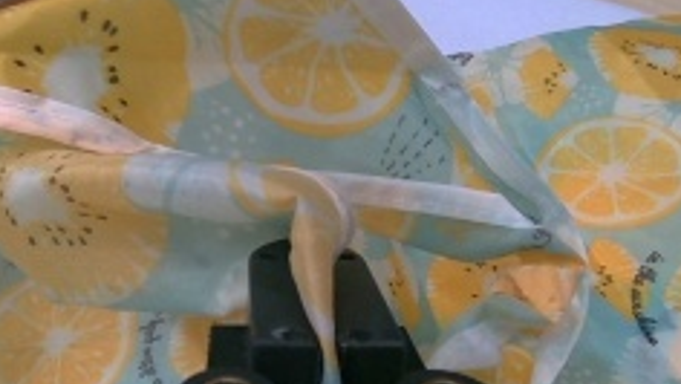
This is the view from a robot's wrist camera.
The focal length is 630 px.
Measured from the camera, point (497, 41) is 31.0 centimeters away.
The citrus-print fabric bag seen at (102, 212) lies at roughly 11.0 centimeters from the camera.
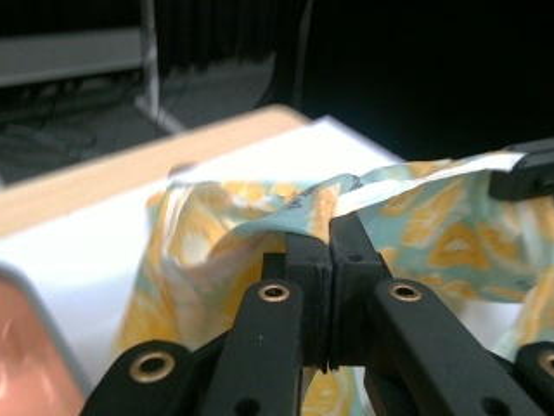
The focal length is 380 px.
Measured from the camera, point (315, 311) is 8.1 centimeters away.
Point (103, 134) lies at roughly 141.7 centimeters from the camera.
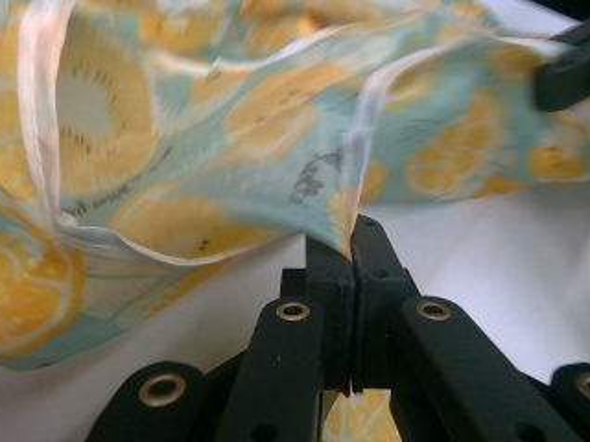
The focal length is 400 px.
Measured from the camera, point (214, 319) is 14.8 centimeters away.
Point (530, 267) lies at roughly 18.9 centimeters from the camera.
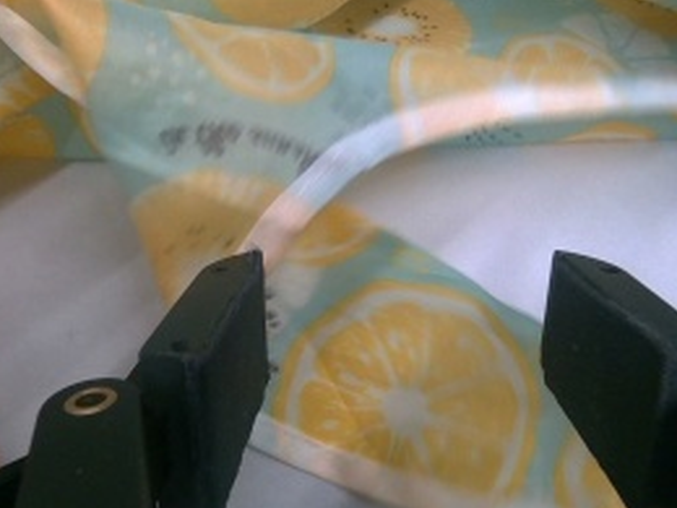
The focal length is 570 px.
Measured from the camera, the white strap seen at (535, 100) is 12.6 centimeters away.
Point (568, 199) lies at roughly 14.2 centimeters from the camera.
